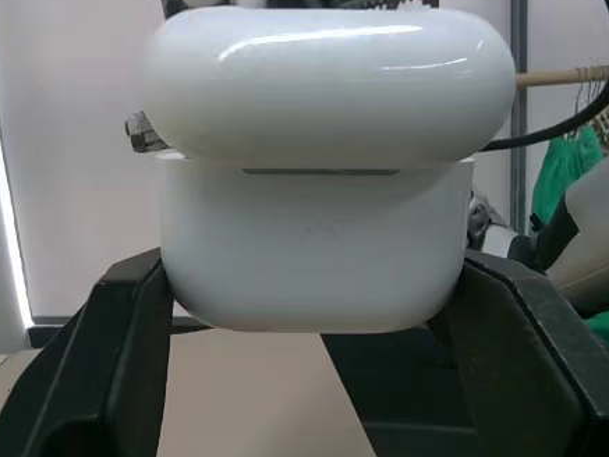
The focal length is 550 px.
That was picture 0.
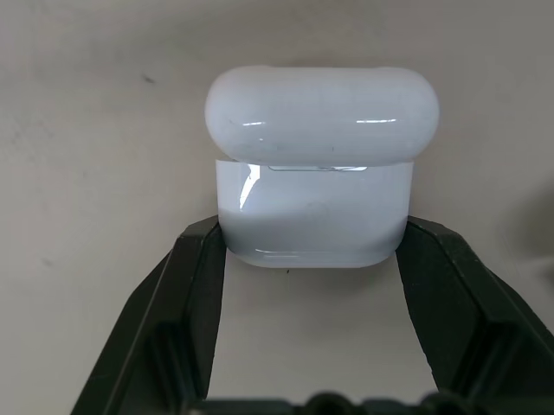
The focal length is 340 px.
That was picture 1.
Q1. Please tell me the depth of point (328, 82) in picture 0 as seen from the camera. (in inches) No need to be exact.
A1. ~3 in

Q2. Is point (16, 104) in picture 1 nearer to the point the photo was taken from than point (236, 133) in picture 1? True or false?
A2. False

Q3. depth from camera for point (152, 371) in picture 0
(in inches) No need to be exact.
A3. ~3 in

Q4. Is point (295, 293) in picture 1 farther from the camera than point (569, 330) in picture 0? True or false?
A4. True

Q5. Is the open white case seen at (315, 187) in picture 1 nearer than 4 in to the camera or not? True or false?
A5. True

